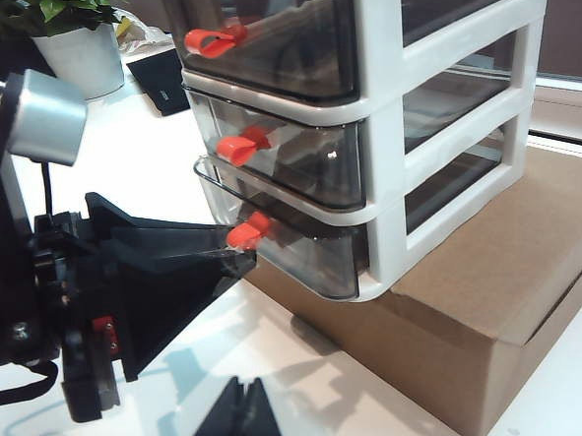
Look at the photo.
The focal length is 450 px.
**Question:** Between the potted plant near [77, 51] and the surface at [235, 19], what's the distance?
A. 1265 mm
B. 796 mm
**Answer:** B

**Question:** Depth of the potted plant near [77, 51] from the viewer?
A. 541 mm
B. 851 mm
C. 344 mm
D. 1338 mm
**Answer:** B

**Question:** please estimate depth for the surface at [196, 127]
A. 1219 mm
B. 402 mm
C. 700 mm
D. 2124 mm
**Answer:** C

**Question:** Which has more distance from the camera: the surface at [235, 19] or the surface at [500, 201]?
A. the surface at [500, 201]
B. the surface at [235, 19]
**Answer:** A

